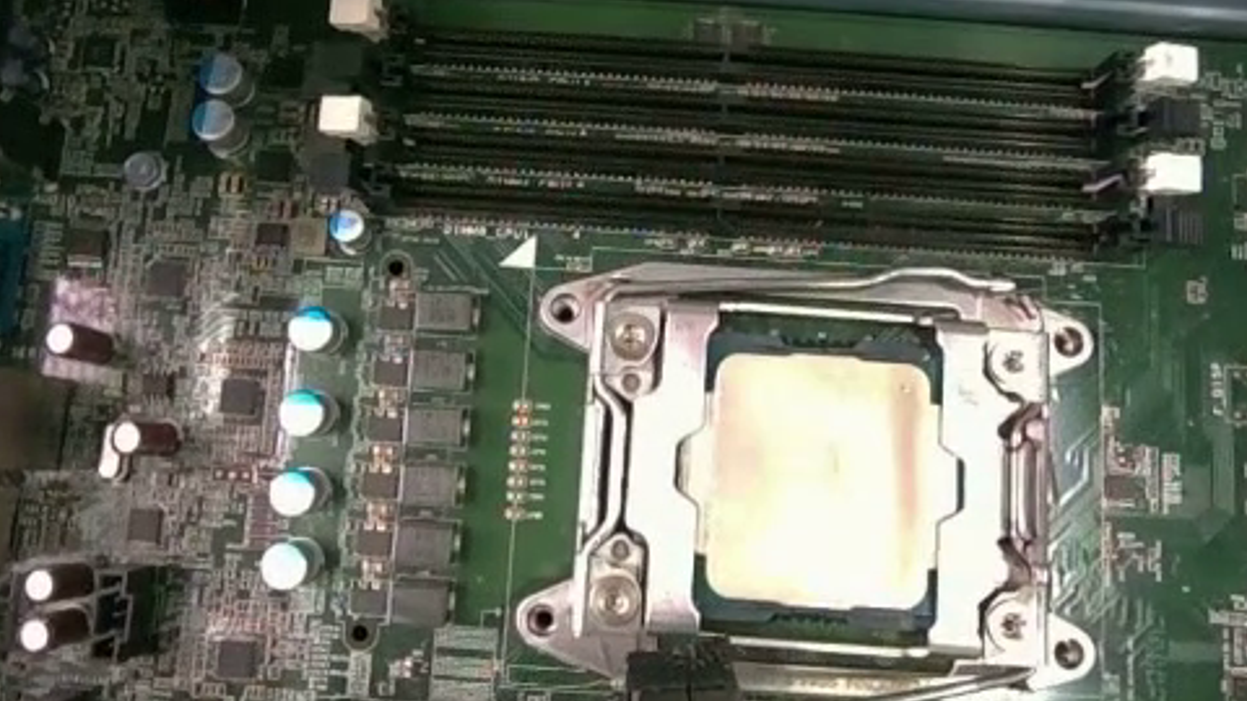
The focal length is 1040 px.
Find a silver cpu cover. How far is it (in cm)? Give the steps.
Position in the image: (824, 481)
Opposite edges: (583, 474), (1050, 484)
Span in the image = √((1050 - 583)² + (484 - 474)²) = 467 px
True span ≈ 8.3 cm
Depth = focal length · true span / span in the image = 1040 · 8.3 / 467 = 18.5 cm
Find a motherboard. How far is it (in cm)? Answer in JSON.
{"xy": [502, 344], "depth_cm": 19.1}
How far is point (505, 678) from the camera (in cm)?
18.1
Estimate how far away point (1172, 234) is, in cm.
17.7
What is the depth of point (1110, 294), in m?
0.194
